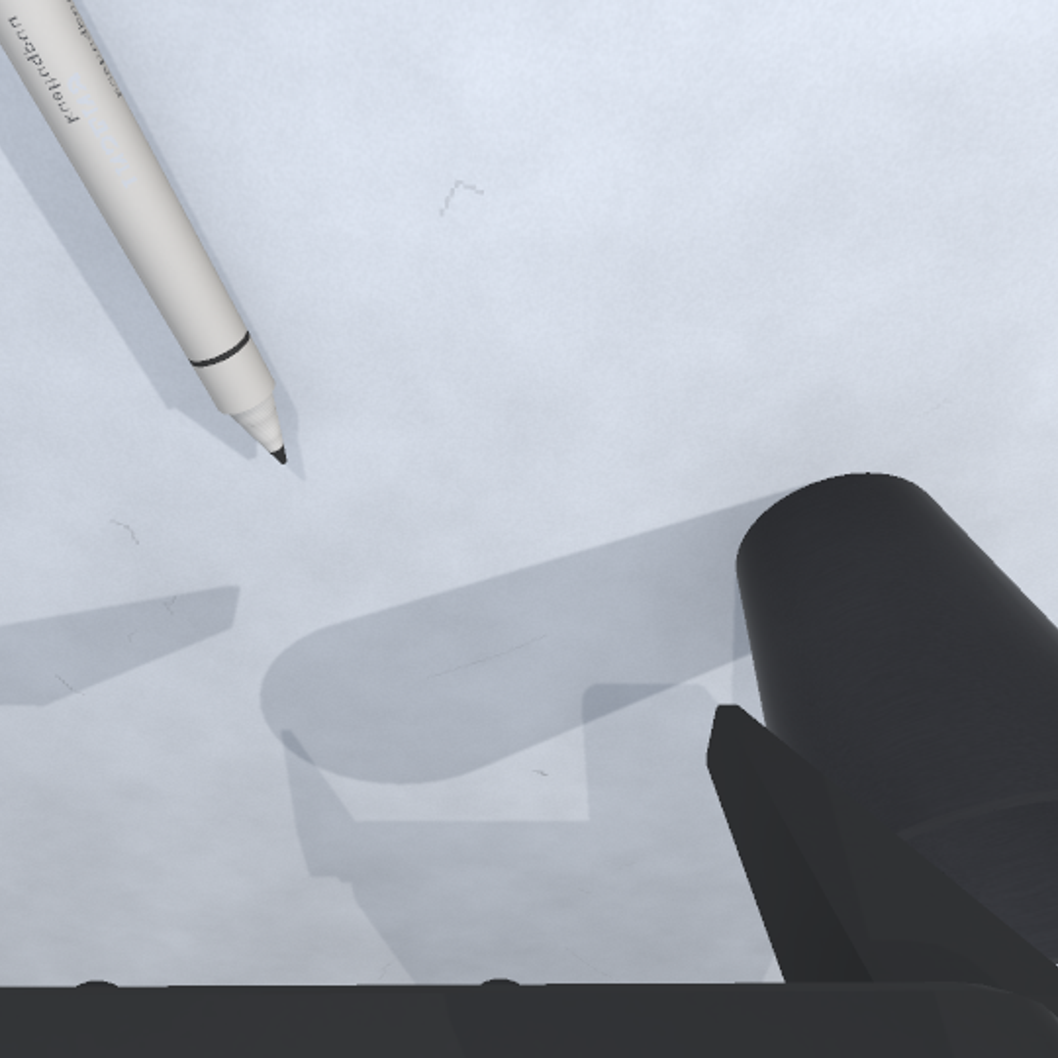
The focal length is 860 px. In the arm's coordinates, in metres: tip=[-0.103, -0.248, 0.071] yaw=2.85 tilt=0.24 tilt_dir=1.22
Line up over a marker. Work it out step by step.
Marker: at (138, 202)
Where the gripper would land: (378, 451)
Error right in the image: about -0.036 m
Error up in the image: about 0.057 m
Image right, in the arm's axes = (cos(yaw), sin(yaw)) = (cos(2.85), sin(2.85)) = (-0.958, 0.287)
Image up, in the arm's axes = (-sin(yaw), cos(yaw)) = (-0.287, -0.958)
Move = error right * image right + error up * image up = -0.036 * (-0.958, 0.287) + 0.057 * (-0.287, -0.958) = (0.018, -0.065) m
Target = tip + move = (-0.103, -0.248) + (0.018, -0.065) = (-0.085, -0.313) m
Distance to move = sqrt(0.018^2 + (-0.065)^2) = 0.067 m
Lined up already (within 0.02 m)? 0.067 >= 0.02, so no
